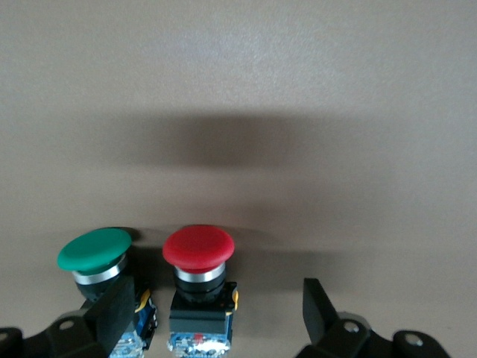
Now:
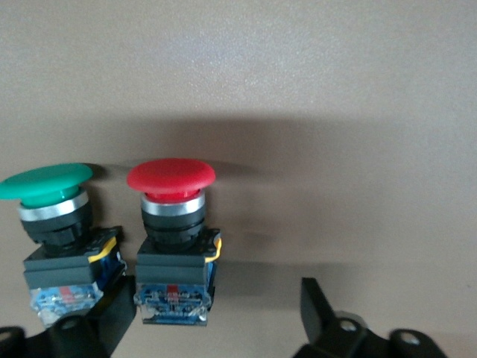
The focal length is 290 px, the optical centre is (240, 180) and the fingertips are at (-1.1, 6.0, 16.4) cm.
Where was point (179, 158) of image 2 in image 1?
[202, 225]
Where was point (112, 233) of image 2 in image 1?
[146, 285]
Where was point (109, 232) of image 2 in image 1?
[144, 285]
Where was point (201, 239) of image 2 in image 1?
[222, 293]
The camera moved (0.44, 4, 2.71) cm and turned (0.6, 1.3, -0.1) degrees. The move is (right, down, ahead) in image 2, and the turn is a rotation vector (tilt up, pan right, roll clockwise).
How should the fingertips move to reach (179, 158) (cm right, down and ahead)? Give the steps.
Same point in image 1: (202, 225)
Lens distortion: small
Without the rotation = (202, 225) rotated by (-0.6, -1.3, 0.1) degrees = (195, 228)
Parallax in y = 228 − 158 = 70 px
Pixels from centre = 228 − 180 = 48 px
Depth = (focal length × move down − pixels from centre × move ahead) ÷ parallax = (290 × 4 − 48 × 2.71) ÷ 70 = (1160 − 130.08) ÷ 70 = 1029.92 ÷ 70 = 14.7 cm
Right of the camera = (x − centre x) × depth ÷ focal length = (179 − 240) × 14.7 ÷ 290 = -3.1 cm
Down from the camera = (y − centre y) × depth ÷ focal length = (158 − 180) × 14.7 ÷ 290 = -1.1 cm
Offset = (right, down, depth) − fingertips = (-3.1, -1.1, 14.7) − (-1.1, 6.0, 16.4) = (-2.0, -7.1, -1.7) cm
Would the fingertips close on that exact spot? no
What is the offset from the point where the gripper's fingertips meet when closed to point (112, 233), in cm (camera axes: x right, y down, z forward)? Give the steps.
Same point in image 1: (146, 285)
Lens distortion: small
Without the rotation = (146, 285) rotated by (-0.6, -1.3, 0.1) degrees = (138, 289)
Parallax in y = 289 − 233 = 56 px
Pixels from centre = 289 − 180 = 109 px
Depth = (focal length × move down − pixels from centre × move ahead) ÷ parallax = (290 × 4 − 109 × 2.71) ÷ 56 = (1160 − 295.39) ÷ 56 = 864.61 ÷ 56 = 15.4 cm
Right of the camera = (x − centre x) × depth ÷ focal length = (112 − 240) × 15.4 ÷ 290 = -6.8 cm
Down from the camera = (y − centre y) × depth ÷ focal length = (233 − 180) × 15.4 ÷ 290 = 2.8 cm
Offset = (right, down, depth) − fingertips = (-6.8, 2.8, 15.4) − (-1.1, 6.0, 16.4) = (-5.7, -3.2, -1.0) cm
Would the fingertips close on that exact spot? no
